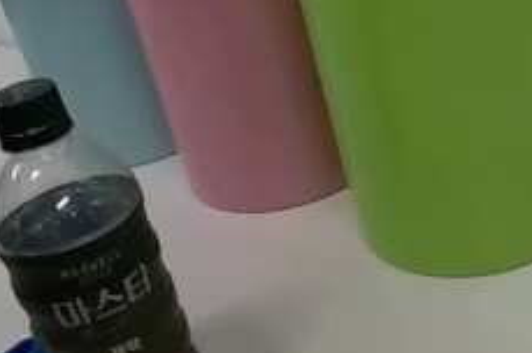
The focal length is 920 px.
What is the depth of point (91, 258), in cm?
39.8
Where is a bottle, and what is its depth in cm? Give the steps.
Location: (94, 300)
Endpoints: (13, 289), (157, 237)
Apparent size = √((157 − 13)² + (289 − 237)²) = 153 px
Actual size ≈ 6.6 cm
Distance = focal length × actual size / apparent size = 920 × 6.6 / 153 = 39.7 cm
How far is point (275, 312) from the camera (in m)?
0.522
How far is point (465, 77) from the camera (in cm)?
46.7
